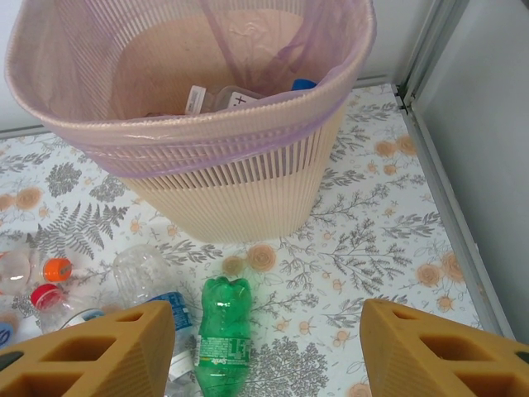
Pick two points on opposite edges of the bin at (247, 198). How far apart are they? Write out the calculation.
Physical size ≈ 20.1 cm
Edges: (41, 121), (341, 121)
Size in the image = 341 - 41 = 300 px
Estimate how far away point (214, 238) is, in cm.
43.8
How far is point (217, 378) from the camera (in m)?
0.343
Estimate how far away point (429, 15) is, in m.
0.467
